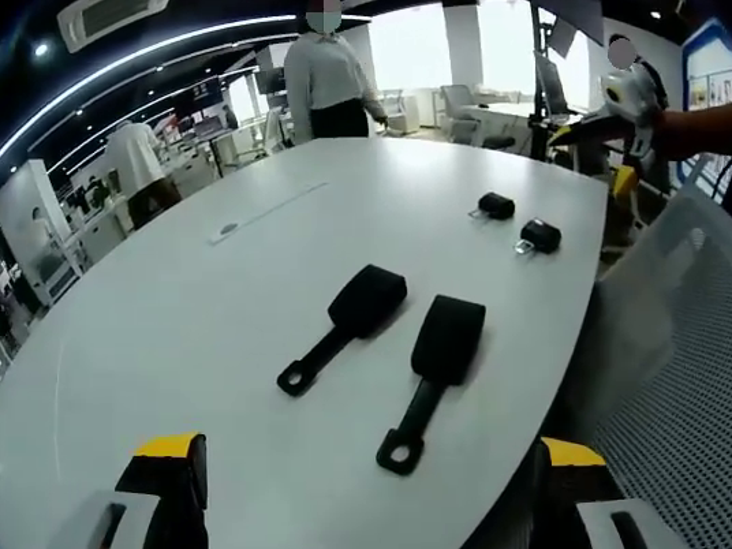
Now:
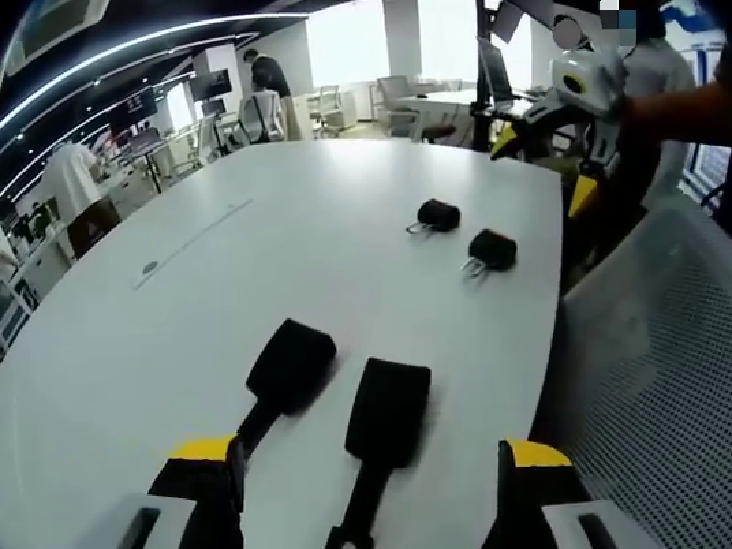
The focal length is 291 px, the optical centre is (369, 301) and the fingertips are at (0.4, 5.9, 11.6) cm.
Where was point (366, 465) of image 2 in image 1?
[425, 380]
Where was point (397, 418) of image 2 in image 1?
[456, 341]
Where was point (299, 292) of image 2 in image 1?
[371, 255]
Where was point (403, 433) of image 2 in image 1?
[460, 356]
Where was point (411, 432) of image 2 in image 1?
[467, 356]
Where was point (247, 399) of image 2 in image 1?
[323, 327]
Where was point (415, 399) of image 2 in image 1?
[472, 328]
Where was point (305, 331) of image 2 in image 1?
[383, 273]
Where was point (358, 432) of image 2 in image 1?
[423, 349]
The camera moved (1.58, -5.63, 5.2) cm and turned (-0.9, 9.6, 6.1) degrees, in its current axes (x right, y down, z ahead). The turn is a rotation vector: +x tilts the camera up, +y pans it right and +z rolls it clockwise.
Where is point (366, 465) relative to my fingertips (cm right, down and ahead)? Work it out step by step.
Match in image 1: (425, 380)
Lens distortion: too large to triangulate
Estimated depth ≈ 17.7 cm
Right of the camera ≈ -0.2 cm
Down from the camera ≈ 11.2 cm
From the fingertips = (right, down, depth) - fingertips = (-0.2, 11.2, 17.7) - (0.4, 5.9, 11.6) = (-0.6, 5.3, 6.1) cm
Between the fingers? no
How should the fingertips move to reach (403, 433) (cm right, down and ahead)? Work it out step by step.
Match in image 1: (460, 356)
Lens distortion: too large to triangulate
Estimated depth ≈ 17.6 cm
Right of the camera ≈ 2.3 cm
Down from the camera ≈ 8.6 cm
From the fingertips = (right, down, depth) - fingertips = (2.3, 8.6, 17.6) - (0.4, 5.9, 11.6) = (1.9, 2.7, 6.0) cm
Between the fingers? no
